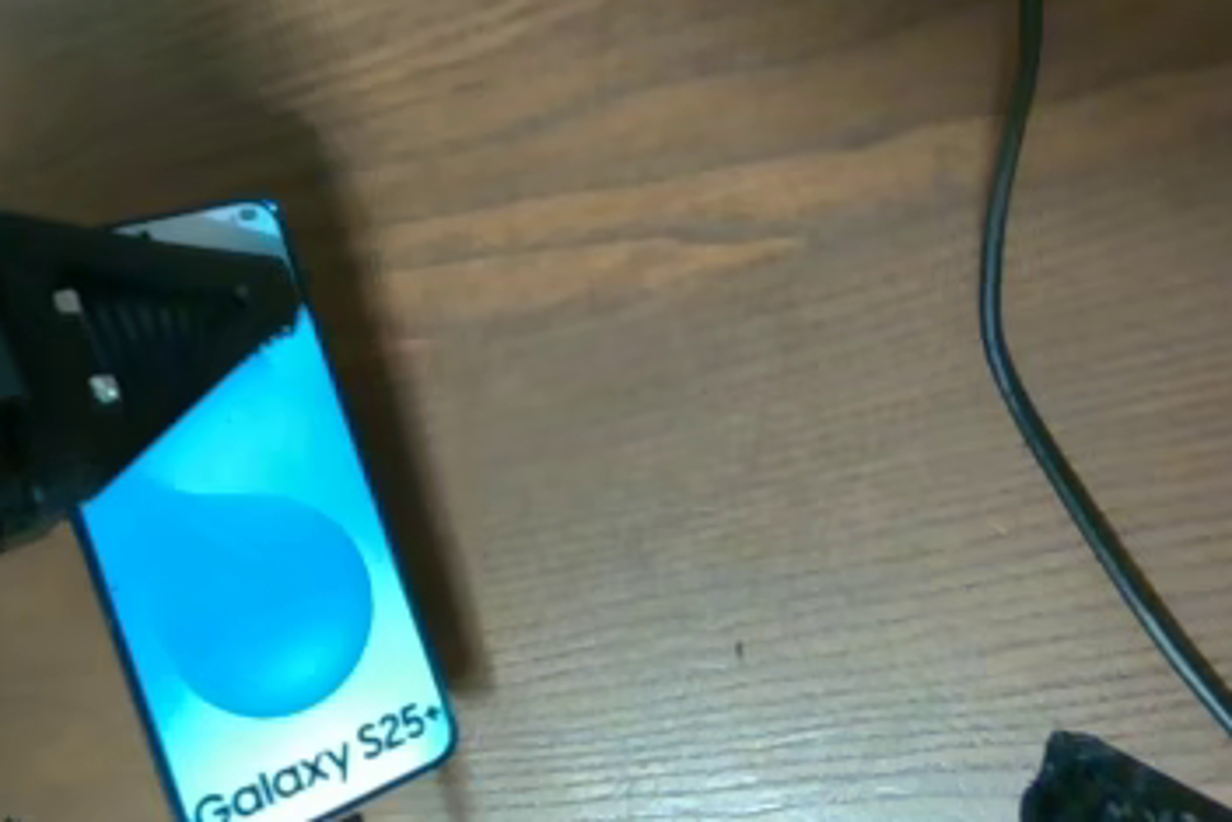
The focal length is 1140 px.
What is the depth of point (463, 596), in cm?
32.4
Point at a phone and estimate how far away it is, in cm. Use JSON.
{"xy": [292, 697], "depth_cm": 28.7}
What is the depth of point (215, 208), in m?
0.302
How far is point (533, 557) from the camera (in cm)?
31.6
